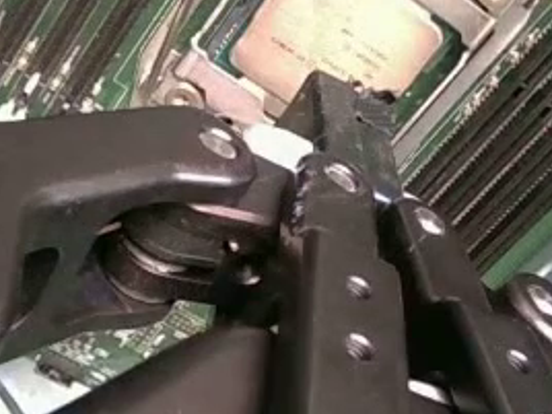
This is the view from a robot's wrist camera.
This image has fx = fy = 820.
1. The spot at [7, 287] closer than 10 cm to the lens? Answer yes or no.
yes
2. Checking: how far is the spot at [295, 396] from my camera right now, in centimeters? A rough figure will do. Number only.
7
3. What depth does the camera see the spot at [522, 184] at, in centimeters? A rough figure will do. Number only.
23
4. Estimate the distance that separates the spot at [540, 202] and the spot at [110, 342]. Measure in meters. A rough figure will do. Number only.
0.14
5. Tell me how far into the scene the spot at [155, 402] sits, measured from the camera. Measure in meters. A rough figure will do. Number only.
0.07
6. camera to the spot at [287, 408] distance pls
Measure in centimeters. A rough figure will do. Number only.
7
